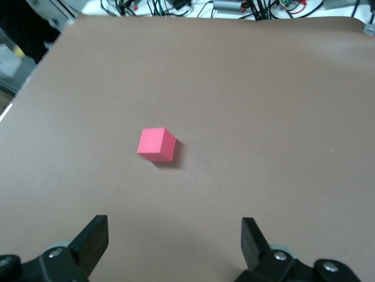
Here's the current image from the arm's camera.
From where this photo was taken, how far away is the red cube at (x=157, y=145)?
48.5 cm.
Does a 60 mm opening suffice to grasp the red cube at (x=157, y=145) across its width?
Nope
